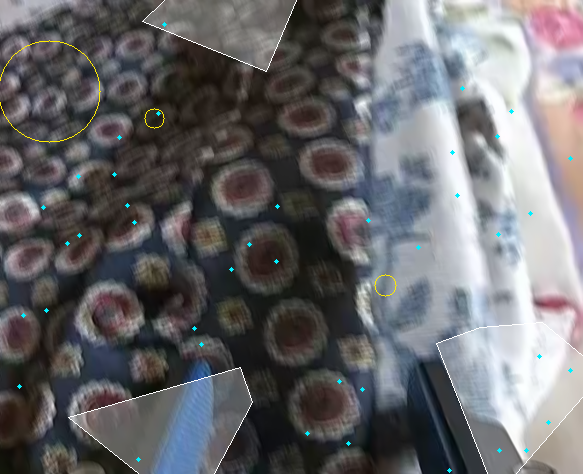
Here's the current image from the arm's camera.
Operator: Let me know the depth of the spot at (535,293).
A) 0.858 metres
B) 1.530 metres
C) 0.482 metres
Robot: C
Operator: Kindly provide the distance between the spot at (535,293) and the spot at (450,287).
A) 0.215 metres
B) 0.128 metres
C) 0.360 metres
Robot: C
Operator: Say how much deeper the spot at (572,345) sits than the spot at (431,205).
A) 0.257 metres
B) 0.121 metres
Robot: A
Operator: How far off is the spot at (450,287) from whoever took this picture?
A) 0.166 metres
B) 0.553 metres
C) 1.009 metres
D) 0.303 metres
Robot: A
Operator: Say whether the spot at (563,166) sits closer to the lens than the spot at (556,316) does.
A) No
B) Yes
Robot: A
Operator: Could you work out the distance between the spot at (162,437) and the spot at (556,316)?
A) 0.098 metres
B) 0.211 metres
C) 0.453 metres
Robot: C
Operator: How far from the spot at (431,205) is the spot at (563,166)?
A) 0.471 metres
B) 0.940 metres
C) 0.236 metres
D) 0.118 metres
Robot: A
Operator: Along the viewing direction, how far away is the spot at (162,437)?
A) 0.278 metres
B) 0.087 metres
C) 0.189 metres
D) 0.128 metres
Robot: B
